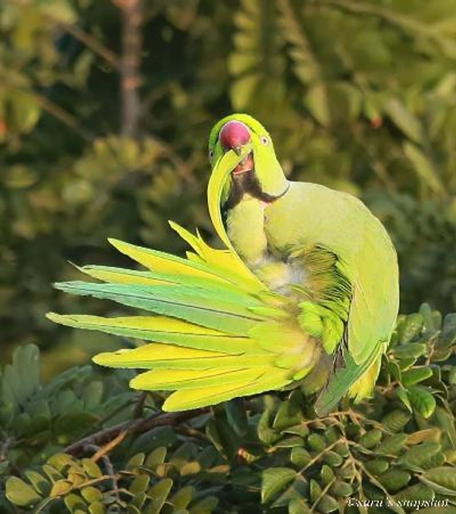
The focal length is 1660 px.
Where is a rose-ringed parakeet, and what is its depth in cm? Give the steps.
Position in the image: (256, 288)
Opposite edges: (48, 316), (393, 251)
Size in the image = √((393 − 48)² + (316 − 251)²) = 351 px
True size ≈ 21.5 cm
Distance = focal length × true size ÷ size in the image = 1660 × 21.5 ÷ 351 = 101.7 cm
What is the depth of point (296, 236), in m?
1.072
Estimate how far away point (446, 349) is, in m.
1.052
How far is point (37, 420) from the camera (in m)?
1.089
